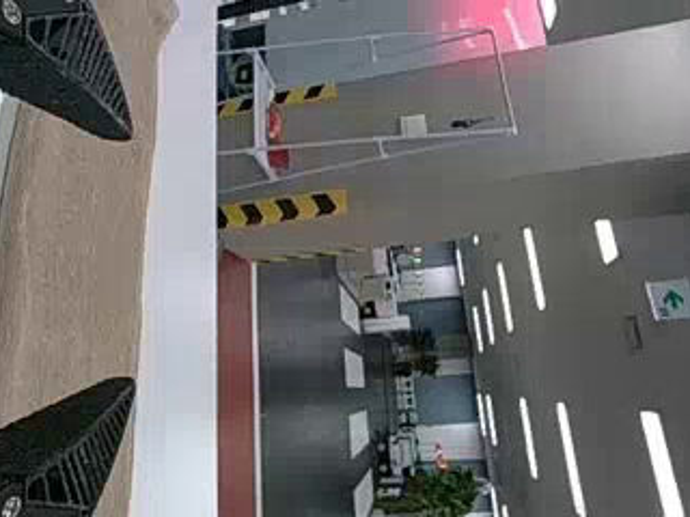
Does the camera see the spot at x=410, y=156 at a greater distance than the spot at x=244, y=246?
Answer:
No.
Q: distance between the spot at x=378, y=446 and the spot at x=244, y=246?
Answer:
752 centimeters.
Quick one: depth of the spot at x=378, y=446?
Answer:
919 centimeters.
